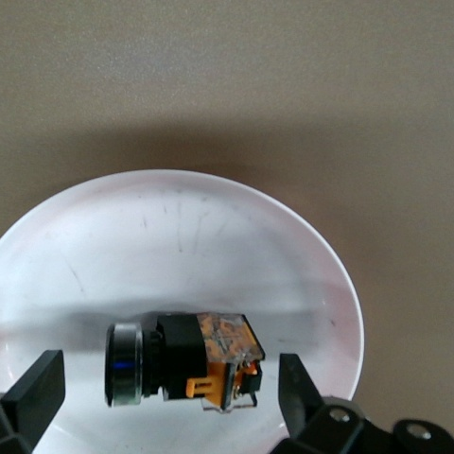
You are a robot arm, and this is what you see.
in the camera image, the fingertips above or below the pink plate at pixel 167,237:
below
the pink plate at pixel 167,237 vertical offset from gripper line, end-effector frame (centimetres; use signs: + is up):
5
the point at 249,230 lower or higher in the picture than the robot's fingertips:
higher
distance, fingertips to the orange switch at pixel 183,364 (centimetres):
1
